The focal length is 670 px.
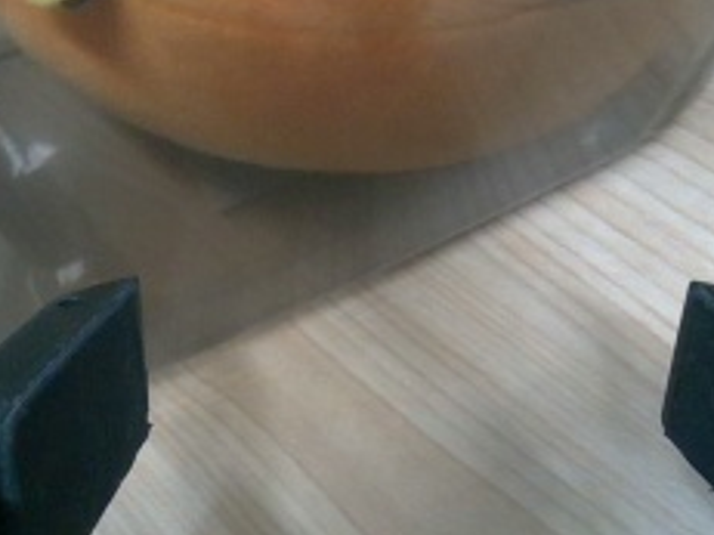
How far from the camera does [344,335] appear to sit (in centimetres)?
13.6

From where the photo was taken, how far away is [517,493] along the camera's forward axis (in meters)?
0.117

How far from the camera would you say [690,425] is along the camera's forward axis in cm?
8.8

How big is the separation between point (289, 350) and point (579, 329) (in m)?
0.058

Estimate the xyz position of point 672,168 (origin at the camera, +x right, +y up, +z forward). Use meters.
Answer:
(0.073, 0.023, 0.158)

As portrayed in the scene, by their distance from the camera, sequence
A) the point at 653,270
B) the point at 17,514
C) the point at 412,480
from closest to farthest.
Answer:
the point at 17,514 < the point at 412,480 < the point at 653,270

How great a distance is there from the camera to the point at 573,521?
0.115 m

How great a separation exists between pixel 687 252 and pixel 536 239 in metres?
0.032

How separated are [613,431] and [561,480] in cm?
1.4

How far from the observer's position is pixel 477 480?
11.9 centimetres

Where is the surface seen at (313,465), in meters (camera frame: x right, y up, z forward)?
(-0.008, -0.036, 0.121)

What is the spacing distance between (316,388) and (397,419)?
0.055 feet

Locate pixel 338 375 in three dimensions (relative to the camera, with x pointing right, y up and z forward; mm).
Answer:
(-4, -21, 131)

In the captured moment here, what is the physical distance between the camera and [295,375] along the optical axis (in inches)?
5.16

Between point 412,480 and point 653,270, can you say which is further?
point 653,270

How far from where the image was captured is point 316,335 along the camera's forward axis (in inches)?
5.35

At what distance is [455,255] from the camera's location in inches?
5.74

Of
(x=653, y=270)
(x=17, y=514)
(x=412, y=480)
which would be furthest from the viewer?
(x=653, y=270)

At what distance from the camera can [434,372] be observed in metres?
0.131

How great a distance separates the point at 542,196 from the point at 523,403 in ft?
0.168

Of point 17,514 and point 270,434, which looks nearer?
point 17,514

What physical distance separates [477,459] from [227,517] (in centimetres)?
4.6
